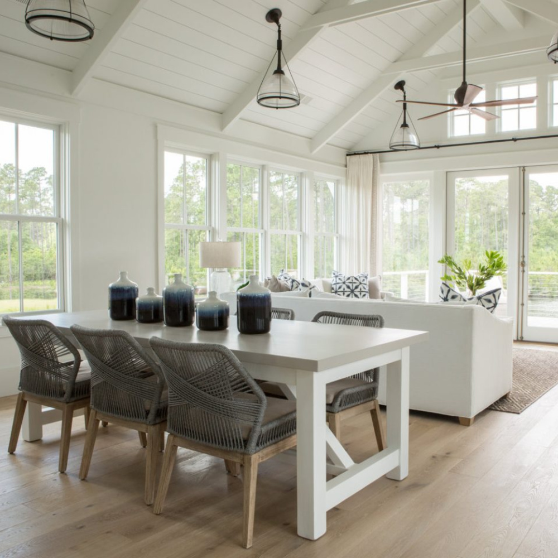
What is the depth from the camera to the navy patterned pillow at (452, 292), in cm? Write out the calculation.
Opposite edges: (439, 297), (466, 297)
Real span across the view: about 21.4 cm
Apparent span = 466 - 439 = 27 px
Focal length: about 570 px
Distance from the camera = focal length * real span / apparent span = 570 * 21.4 / 27 = 451.8 cm
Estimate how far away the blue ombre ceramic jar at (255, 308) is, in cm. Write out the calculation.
Opposite edges: (253, 275), (254, 334)
Real span across the view: about 29.2 cm
Apparent span = sqrt((254 - 253)^2 + (334 - 275)^2) = 59 px
Distance from the camera = focal length * real span / apparent span = 570 * 29.2 / 59 = 282.1 cm
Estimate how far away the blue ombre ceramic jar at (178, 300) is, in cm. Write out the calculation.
Opposite edges: (177, 273), (177, 327)
Real span across the view: about 29.6 cm
Apparent span = 327 - 273 = 54 px
Distance from the camera = focal length * real span / apparent span = 570 * 29.6 / 54 = 312.4 cm
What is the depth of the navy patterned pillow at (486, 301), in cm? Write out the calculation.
Opposite edges: (467, 299), (499, 299)
Real span across the view: about 24.0 cm
Apparent span = 499 - 467 = 32 px
Distance from the camera = focal length * real span / apparent span = 570 * 24.0 / 32 = 427.5 cm
